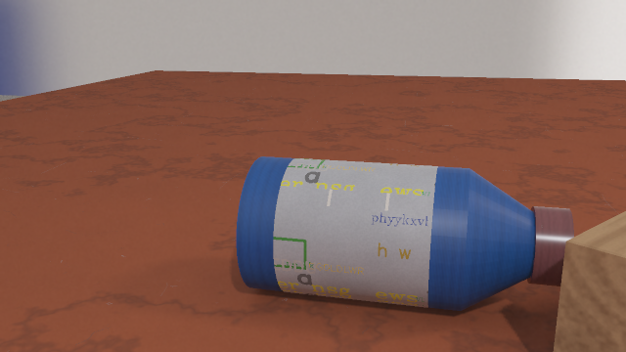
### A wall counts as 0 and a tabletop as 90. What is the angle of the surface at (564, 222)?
59 degrees

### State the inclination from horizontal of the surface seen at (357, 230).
70 degrees

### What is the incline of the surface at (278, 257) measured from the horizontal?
83 degrees

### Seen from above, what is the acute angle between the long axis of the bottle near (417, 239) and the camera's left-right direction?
14 degrees

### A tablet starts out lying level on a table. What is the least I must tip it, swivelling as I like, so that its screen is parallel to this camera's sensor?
75 degrees

